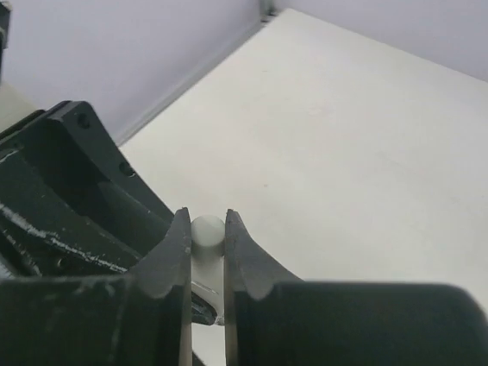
The white cap at column 207, row 235 is located 2 cm from the end effector's fingertips.
